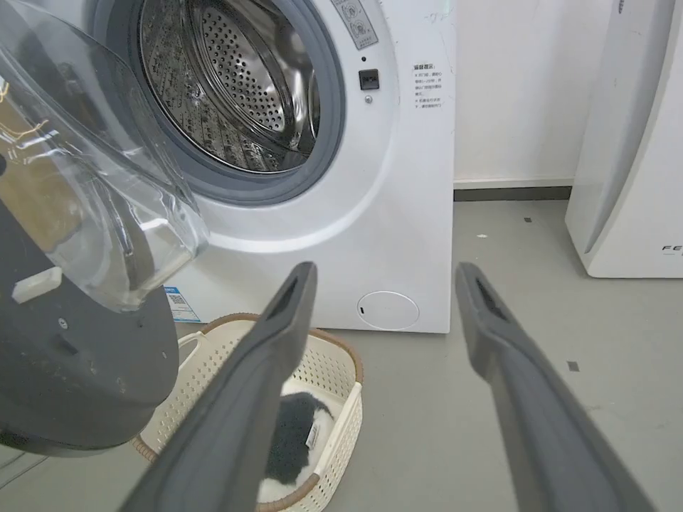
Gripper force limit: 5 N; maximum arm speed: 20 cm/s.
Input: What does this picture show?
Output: Two gripper fingers point toward a white front-loading washing machine with its door open, with a white basket holding a dark fuzzy item on the grey floor below.
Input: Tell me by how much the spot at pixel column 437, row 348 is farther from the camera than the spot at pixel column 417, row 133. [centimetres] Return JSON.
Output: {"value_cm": 26}
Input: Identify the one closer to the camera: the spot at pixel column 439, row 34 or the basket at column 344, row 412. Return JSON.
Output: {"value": "spot at pixel column 439, row 34"}
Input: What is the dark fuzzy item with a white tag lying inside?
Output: a white basket
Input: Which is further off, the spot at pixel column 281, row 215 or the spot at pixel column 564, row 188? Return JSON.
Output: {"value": "spot at pixel column 564, row 188"}
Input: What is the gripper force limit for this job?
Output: 5 N
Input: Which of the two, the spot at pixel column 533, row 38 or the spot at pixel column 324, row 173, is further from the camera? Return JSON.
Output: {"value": "spot at pixel column 533, row 38"}
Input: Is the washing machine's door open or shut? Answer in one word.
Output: open
